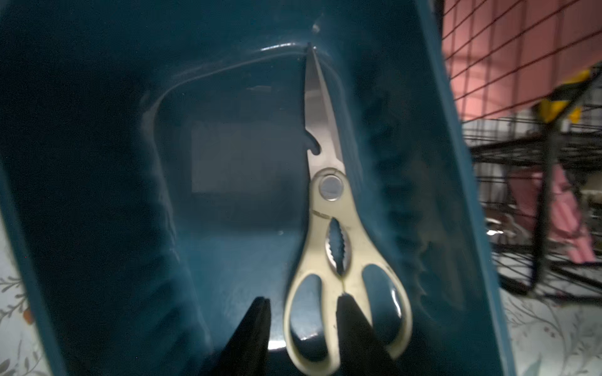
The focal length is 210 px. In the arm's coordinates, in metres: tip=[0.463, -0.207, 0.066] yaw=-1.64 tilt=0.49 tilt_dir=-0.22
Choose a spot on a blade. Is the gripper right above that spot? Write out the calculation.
Blade: at (320, 123)
Where the gripper would land: (296, 274)
Gap right in the picture ≈ 0.016 m
Gap up in the picture ≈ 0.089 m
Picture right, in the arm's axes = (cos(yaw), sin(yaw)) = (cos(-1.64), sin(-1.64)) = (-0.069, -0.998)
Picture up, in the arm's axes = (-sin(yaw), cos(yaw)) = (0.998, -0.069)
Move = gap right · picture right + gap up · picture up = 0.016 · (-0.069, -0.998) + 0.089 · (0.998, -0.069) = (0.088, -0.022) m
Target = tip + move = (0.463, -0.207) + (0.088, -0.022) = (0.551, -0.229) m
Length of the move = √(0.088² + (-0.022)²) = 0.091 m
Lined up (within 0.02 m)? 0.091 ≥ 0.02, so no
